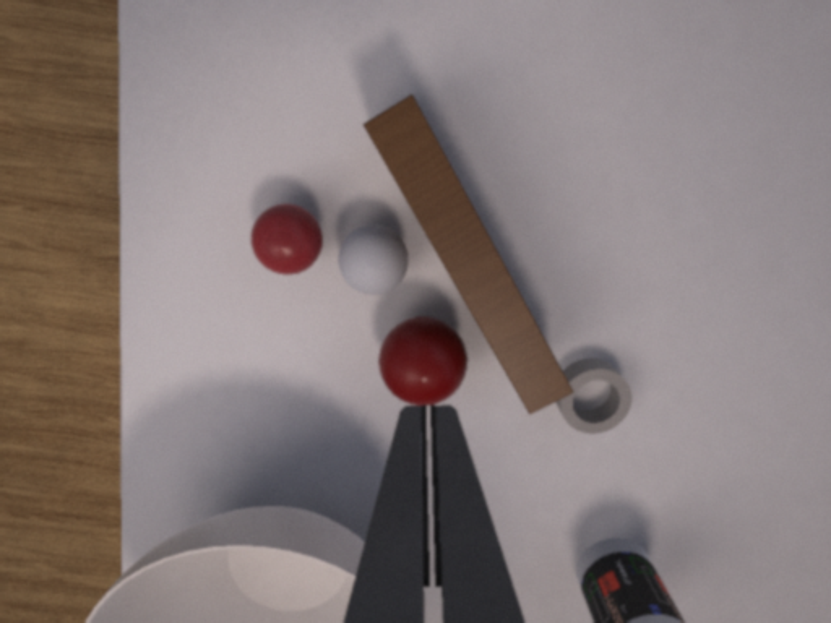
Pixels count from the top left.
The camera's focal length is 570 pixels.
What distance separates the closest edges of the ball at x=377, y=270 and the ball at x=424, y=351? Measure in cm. about 2 centimeters
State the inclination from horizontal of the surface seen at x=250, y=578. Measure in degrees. about 0 deg
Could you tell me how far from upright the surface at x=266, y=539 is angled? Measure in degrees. about 4 deg
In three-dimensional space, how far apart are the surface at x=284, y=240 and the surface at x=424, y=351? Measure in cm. about 10 centimeters
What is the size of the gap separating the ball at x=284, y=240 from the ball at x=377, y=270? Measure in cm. about 1 centimeter
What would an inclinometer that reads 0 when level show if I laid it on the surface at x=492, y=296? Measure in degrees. about 0 deg
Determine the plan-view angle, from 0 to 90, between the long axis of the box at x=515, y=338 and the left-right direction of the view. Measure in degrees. about 60 deg
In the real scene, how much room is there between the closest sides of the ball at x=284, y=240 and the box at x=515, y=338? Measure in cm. about 6 centimeters
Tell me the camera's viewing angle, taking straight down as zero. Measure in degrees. about 18 deg
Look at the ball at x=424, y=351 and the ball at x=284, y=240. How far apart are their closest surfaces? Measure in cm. about 6 centimeters
